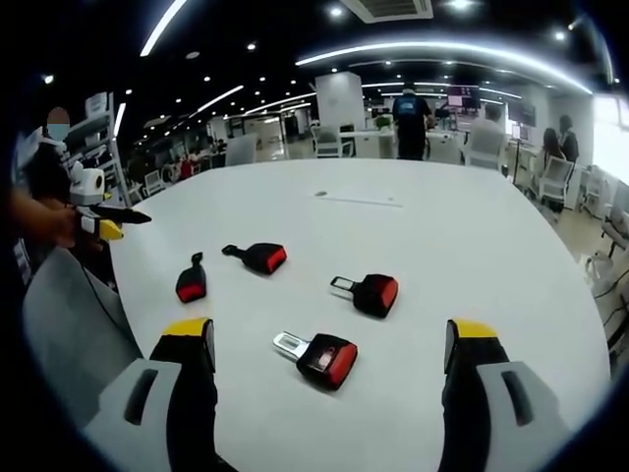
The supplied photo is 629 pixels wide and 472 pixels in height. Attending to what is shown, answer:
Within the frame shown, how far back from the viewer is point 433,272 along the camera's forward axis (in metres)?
0.276

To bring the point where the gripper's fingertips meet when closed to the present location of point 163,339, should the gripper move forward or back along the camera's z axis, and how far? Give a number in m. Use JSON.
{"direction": "back", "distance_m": 0.033}

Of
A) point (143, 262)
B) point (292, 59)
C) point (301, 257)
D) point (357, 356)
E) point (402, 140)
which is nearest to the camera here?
point (357, 356)

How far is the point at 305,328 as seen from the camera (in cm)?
22.9

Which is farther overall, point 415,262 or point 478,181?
point 478,181

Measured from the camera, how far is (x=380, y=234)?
393 mm

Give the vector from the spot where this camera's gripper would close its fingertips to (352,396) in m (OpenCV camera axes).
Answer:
(0.025, 0.093, 0.022)

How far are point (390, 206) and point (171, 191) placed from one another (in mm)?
1590

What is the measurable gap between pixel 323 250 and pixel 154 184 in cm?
492.8

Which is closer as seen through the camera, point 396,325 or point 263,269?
point 396,325

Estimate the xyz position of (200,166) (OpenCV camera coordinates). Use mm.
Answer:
(-2825, -1507, 4079)

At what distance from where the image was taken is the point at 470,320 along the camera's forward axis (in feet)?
0.624

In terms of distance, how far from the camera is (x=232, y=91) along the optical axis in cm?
470.2

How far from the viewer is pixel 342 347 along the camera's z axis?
0.175m

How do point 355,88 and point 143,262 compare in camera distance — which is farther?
point 355,88

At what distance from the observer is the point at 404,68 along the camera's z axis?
3.993 metres

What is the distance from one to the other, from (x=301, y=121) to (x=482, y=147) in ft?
15.897

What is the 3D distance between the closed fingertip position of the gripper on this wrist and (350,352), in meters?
0.076

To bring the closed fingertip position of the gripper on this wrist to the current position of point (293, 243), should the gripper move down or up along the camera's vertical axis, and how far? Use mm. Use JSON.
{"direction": "up", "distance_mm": 38}

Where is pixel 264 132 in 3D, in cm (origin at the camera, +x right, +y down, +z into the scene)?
(-165.6, -290.8, 545.1)

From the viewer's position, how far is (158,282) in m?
0.329

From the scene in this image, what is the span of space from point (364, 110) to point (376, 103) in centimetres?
75.3

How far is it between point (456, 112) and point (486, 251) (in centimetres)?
355.2

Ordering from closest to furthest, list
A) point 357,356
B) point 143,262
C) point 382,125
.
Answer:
point 357,356 → point 143,262 → point 382,125

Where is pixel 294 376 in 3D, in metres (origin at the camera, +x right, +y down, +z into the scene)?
(-0.028, 0.148, 0.174)

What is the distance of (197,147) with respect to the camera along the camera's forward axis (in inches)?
201.24

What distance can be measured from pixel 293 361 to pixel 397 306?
0.143 metres
